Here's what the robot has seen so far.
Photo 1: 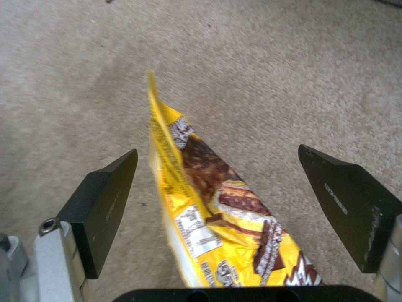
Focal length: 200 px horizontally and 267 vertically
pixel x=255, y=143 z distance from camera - 22.9 cm
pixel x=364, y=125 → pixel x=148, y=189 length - 24.4 cm
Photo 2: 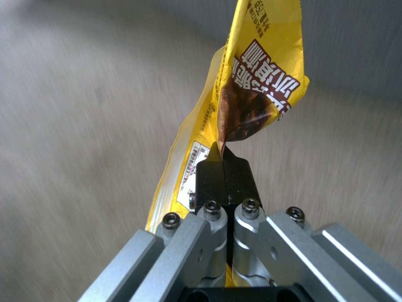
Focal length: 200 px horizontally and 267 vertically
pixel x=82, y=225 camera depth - 30.5 cm
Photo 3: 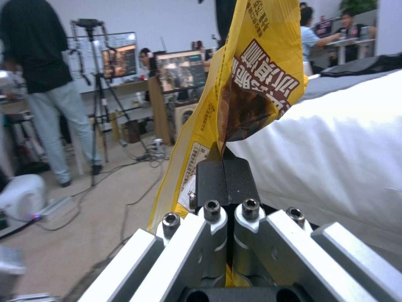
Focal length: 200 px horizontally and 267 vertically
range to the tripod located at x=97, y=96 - 212.9 cm
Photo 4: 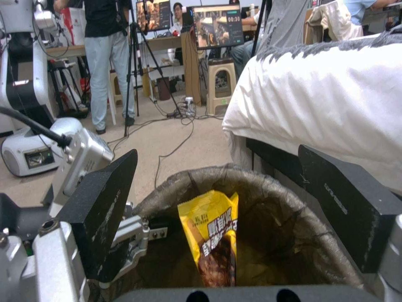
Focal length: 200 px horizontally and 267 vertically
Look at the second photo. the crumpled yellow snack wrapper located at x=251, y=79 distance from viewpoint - 14.0 cm
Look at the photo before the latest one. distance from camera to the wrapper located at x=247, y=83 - 14.2 cm
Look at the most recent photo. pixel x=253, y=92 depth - 77.8 cm
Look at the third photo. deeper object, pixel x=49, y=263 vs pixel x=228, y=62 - pixel x=49, y=263
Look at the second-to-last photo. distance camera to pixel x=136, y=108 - 294.5 cm
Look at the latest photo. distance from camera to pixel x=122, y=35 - 205.2 cm
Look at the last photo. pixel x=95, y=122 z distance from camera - 205.2 cm
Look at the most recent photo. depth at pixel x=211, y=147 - 156.9 cm
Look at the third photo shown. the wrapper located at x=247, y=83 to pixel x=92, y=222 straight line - 152.1 cm
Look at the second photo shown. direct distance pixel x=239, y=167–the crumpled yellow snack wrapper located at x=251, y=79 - 4.7 cm
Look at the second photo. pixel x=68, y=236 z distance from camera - 30.1 cm
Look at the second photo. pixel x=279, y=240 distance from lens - 7.7 cm
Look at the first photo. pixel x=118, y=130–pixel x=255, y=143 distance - 16.7 cm
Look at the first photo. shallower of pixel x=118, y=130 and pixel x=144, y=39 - pixel x=118, y=130
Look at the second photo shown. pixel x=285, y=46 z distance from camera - 13.7 cm
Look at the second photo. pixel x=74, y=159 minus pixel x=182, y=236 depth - 28.1 cm
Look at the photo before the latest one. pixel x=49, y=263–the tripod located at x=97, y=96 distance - 137.9 cm
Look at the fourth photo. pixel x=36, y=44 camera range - 152.2 cm
